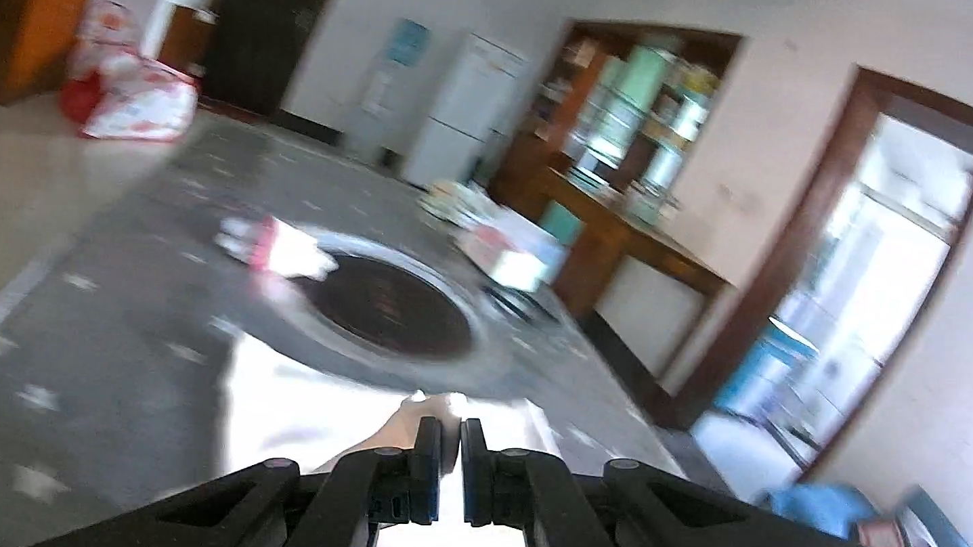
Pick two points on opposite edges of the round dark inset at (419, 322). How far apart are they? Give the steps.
Real size ≈ 18.9 cm
Endpoints: (327, 275), (471, 348)
Apparent size = √((471 - 327)² + (348 - 275)²) = 161 px
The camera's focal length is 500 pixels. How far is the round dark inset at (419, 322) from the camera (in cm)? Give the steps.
Depth = focal length · real size / apparent size = 500 · 18.9 / 161 = 58.7 cm
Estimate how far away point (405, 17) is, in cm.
389.3
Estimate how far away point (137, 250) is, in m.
0.423
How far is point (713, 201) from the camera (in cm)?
234.3
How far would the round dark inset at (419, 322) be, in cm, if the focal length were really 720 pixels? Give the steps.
Depth = focal length · real size / apparent size = 720 · 18.9 / 161 = 84.5 cm
